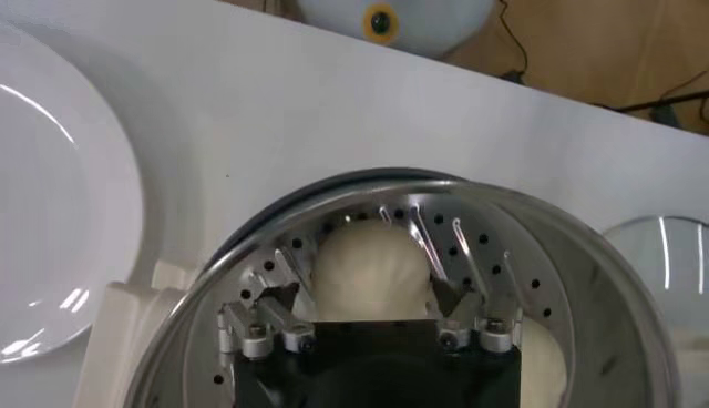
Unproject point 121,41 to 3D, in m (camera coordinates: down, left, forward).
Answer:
(-0.156, 0.218, 0.335)

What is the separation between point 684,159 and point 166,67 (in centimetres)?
57.2

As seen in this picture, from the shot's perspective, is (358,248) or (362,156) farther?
(362,156)

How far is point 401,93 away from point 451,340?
28.2cm

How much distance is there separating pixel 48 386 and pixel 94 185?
0.223 m

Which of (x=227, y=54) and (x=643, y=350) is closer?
(x=643, y=350)

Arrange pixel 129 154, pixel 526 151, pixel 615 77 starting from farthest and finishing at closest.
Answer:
1. pixel 615 77
2. pixel 526 151
3. pixel 129 154

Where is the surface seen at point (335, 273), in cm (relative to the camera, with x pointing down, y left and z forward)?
(4.1, 1.4, 23.9)

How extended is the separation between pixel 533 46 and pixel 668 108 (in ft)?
1.594

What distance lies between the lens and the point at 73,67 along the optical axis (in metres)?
0.308

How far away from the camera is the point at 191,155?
35.9 centimetres

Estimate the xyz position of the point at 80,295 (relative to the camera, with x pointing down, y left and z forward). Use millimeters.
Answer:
(82, 269, 351)

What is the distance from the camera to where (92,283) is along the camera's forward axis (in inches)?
13.80

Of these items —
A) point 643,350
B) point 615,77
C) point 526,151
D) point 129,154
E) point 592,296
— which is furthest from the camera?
point 615,77

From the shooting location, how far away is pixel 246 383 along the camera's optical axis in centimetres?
12.7

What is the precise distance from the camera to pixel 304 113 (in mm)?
365

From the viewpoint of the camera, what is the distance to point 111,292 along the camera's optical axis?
18.2 centimetres

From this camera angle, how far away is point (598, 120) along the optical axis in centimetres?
40.1

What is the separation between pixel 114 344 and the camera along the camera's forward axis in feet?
0.602

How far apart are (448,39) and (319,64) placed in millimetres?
676

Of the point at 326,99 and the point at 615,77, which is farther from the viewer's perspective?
the point at 615,77

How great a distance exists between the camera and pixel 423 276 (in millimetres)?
239

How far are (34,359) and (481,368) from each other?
455 mm
